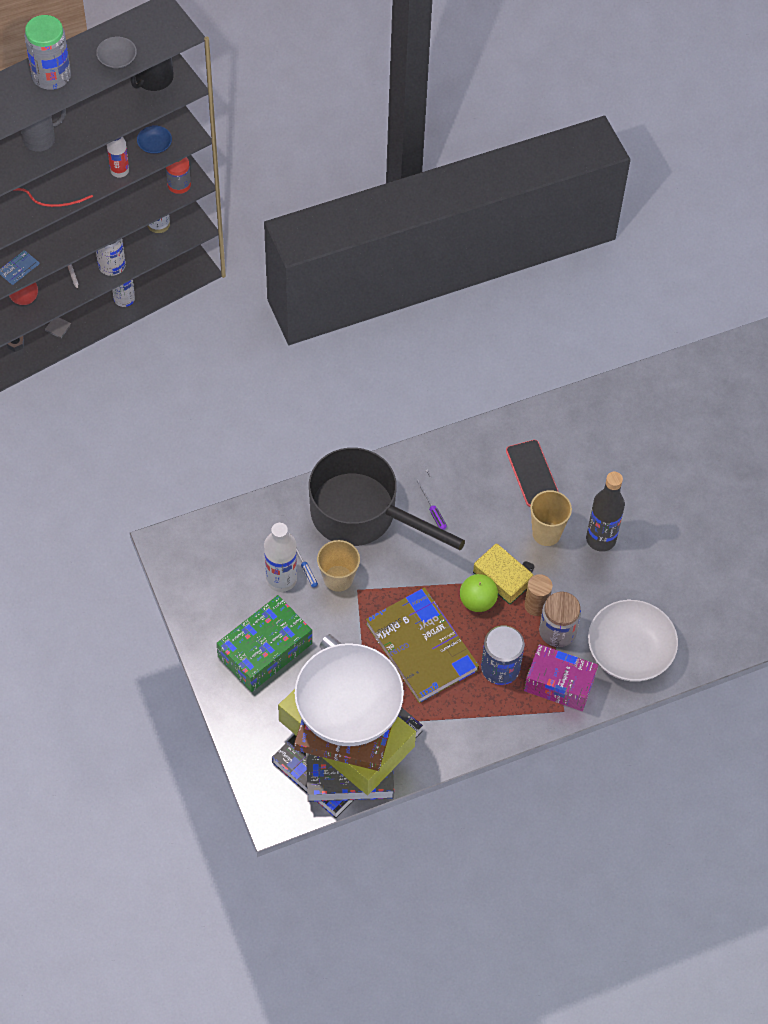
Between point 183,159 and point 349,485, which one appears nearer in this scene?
point 349,485

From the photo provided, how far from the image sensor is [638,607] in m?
4.184

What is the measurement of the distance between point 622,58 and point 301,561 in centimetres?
226.9

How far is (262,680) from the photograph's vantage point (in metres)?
4.109

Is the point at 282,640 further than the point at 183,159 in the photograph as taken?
No

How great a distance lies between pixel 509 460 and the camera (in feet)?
14.334

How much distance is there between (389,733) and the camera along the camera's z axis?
12.872ft

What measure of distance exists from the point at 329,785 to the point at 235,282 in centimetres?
191.5

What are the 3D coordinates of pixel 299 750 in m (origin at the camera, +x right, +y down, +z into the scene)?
(-0.150, 0.424, 3.905)

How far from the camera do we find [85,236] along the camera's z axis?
16.870 feet

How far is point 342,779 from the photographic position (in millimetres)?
3963

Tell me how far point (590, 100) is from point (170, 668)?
77.53 inches

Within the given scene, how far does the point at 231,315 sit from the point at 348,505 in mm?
1293

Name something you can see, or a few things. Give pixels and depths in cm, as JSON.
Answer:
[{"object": "cup", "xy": [549, 516], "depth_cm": 428.7}, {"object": "can", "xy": [502, 655], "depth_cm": 403.8}]

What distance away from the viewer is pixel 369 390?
17.623ft

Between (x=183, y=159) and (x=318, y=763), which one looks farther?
(x=183, y=159)

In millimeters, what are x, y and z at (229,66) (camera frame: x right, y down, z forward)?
(-413, -1190, 5865)

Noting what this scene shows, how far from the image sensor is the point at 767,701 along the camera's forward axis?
196.24 inches
